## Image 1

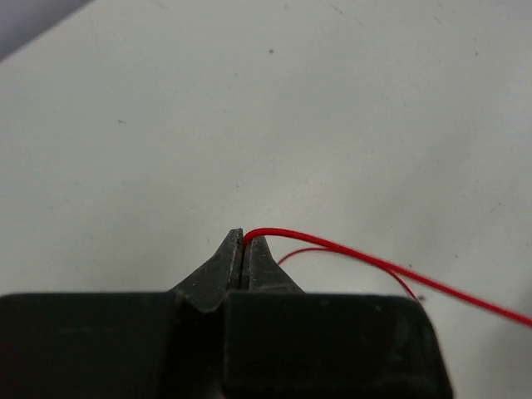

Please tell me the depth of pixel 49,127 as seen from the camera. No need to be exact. Around 0.36 m
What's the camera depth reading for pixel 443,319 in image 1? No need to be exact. Around 0.33 m
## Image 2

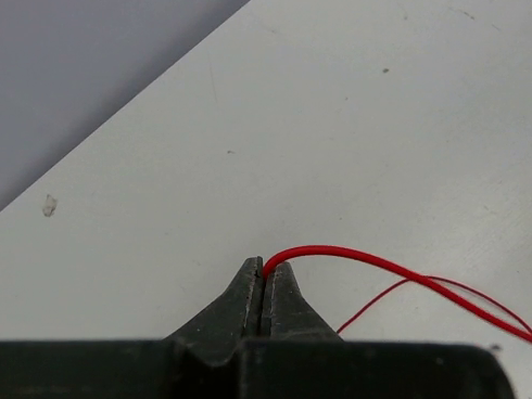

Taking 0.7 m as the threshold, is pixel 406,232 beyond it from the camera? No
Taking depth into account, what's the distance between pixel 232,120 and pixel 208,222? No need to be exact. Around 0.13 m
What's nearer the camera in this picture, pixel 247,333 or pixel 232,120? Pixel 247,333
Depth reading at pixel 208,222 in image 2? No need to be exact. Around 0.51 m
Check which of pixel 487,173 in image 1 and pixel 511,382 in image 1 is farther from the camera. Pixel 487,173 in image 1
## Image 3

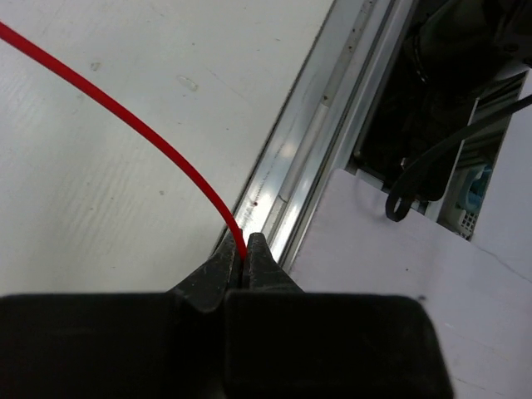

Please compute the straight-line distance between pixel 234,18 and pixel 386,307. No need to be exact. Around 0.22 m
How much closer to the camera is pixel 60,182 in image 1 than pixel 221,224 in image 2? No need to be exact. 0.15 m
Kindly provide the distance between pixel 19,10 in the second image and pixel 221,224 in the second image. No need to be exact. Around 0.30 m
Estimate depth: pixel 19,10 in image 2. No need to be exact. Around 0.45 m
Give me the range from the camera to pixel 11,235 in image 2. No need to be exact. Around 0.60 m
